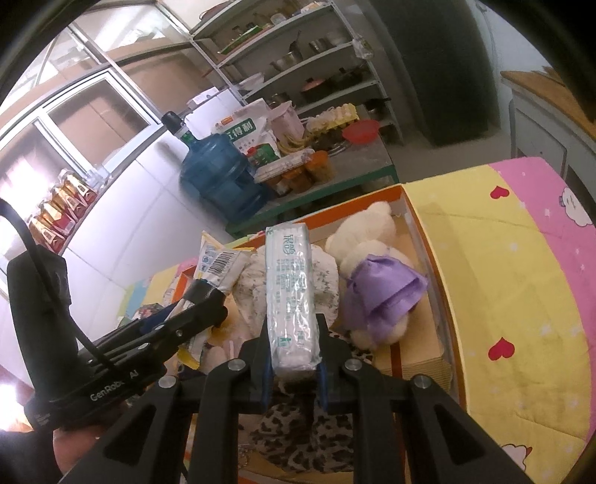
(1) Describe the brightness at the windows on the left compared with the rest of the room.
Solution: brighter, partly washed out
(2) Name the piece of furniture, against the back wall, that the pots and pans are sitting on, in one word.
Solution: shelves
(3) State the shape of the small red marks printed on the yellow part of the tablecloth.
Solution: heart-shaped
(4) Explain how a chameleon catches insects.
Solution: A chameleon catches insects by shooting out its long, sticky tongue.
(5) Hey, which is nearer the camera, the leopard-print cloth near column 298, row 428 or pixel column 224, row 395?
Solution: pixel column 224, row 395
